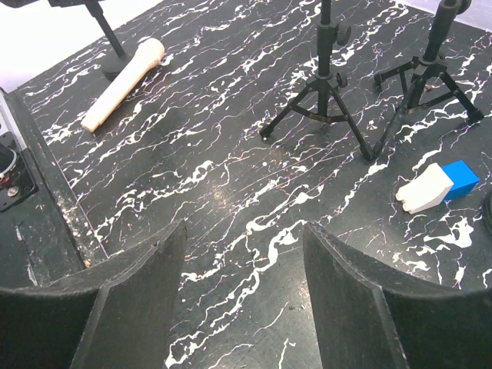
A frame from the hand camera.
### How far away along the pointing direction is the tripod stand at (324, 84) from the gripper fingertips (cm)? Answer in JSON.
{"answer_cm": 27.5}

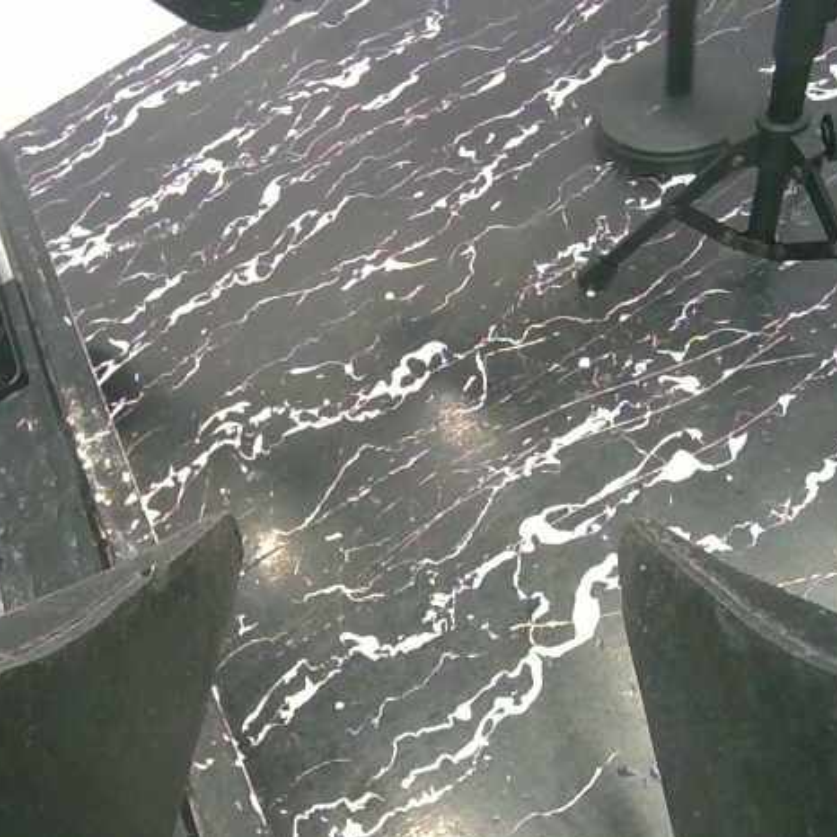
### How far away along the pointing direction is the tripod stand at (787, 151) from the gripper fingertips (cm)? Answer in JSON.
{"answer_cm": 21.9}

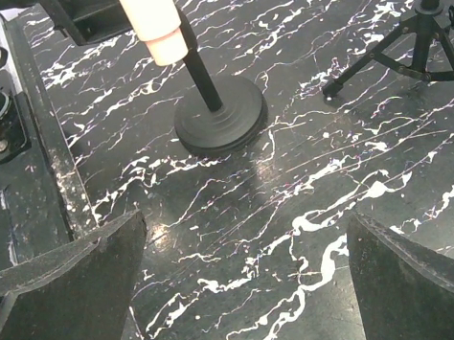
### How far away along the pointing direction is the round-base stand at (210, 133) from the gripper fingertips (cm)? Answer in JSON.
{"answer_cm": 21.9}

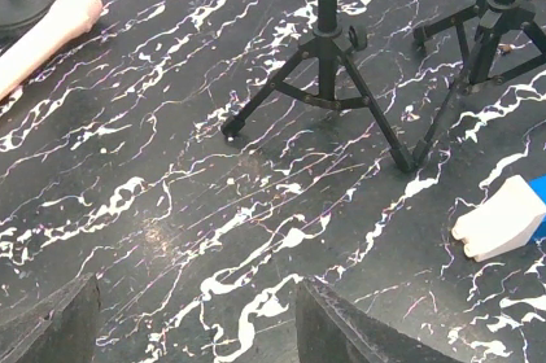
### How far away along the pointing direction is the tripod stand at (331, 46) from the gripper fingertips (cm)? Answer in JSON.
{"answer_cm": 27.3}

